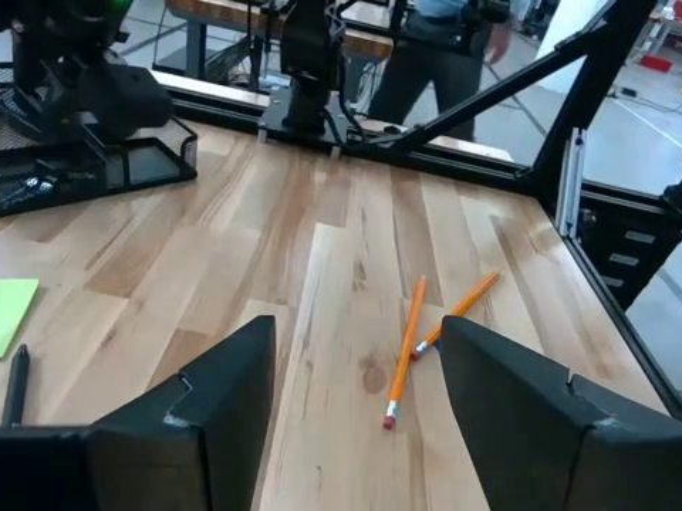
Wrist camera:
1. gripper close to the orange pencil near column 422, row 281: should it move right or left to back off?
left
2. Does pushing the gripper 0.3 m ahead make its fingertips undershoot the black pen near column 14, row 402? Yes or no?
No
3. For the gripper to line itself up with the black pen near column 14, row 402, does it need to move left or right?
left
